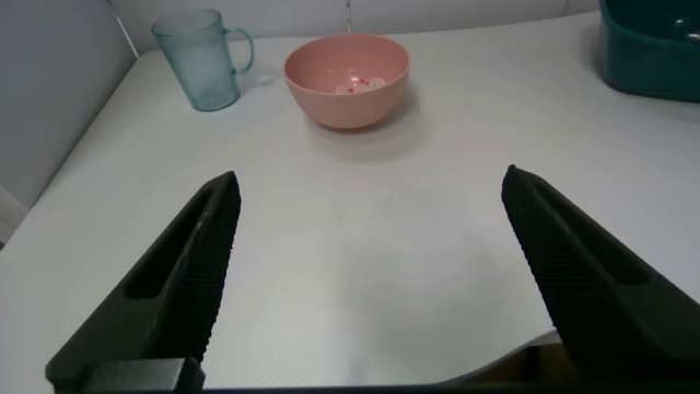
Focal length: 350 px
the pink bowl at 341,61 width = 13.8 cm
Distance (the pink bowl at 341,61, the cup at 208,64) = 16.9 cm
camera range to the cup at 208,64 = 43.6 cm
estimated depth of the pink bowl at 341,61 = 46.8 cm
